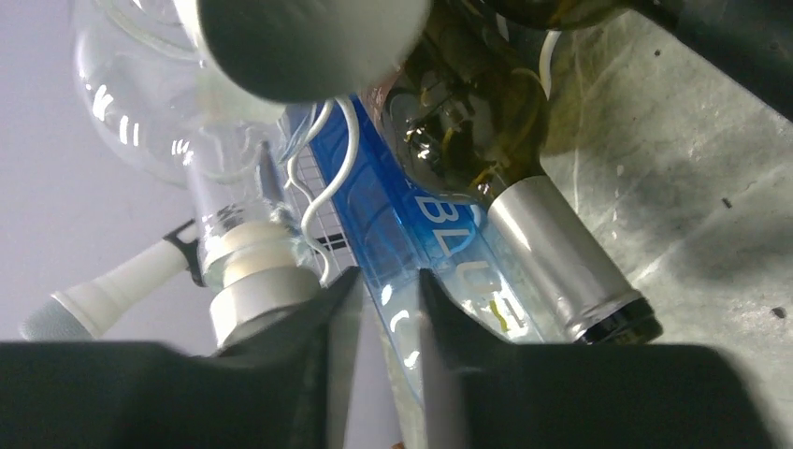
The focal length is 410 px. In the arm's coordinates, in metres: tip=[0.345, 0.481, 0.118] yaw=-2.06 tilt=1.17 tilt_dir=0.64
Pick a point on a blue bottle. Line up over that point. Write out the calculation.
Blue bottle: pixel (411, 231)
Spot straight below the gripper: (597, 219)
Gap right in the image ≈ -0.068 m
Gap up in the image ≈ -0.025 m
Image right, in the arm's axes = (cos(yaw), sin(yaw)) = (cos(-2.06), sin(-2.06)) = (-0.470, -0.883)
Image up, in the arm's axes = (-sin(yaw), cos(yaw)) = (0.883, -0.470)
Move = gap right · image right + gap up · image up = -0.068 · (-0.470, -0.883) + (-0.025) · (0.883, -0.470) = (0.010, 0.072) m
New position = tip + move = (0.345, 0.481) + (0.010, 0.072) = (0.355, 0.553) m
Length of the move = √(0.010² + 0.072²) = 0.073 m
Lined up before the move (within 0.02 m)? 0.073 ≥ 0.02, so no
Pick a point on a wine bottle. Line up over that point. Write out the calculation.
Wine bottle: pixel (458, 111)
Spot straight below the gripper: (597, 219)
Gap right in the image ≈ -0.028 m
Gap up in the image ≈ 0.050 m
Image right, in the arm's axes = (cos(yaw), sin(yaw)) = (cos(-2.06), sin(-2.06)) = (-0.470, -0.883)
Image up, in the arm's axes = (-sin(yaw), cos(yaw)) = (0.883, -0.470)
Move = gap right · image right + gap up · image up = -0.028 · (-0.470, -0.883) + 0.050 · (0.883, -0.470) = (0.057, 0.001) m
New position = tip + move = (0.345, 0.481) + (0.057, 0.001) = (0.402, 0.482) m
Length of the move = √(0.057² + 0.001²) = 0.057 m
Lined up before the move (within 0.02 m)? 0.057 ≥ 0.02, so no
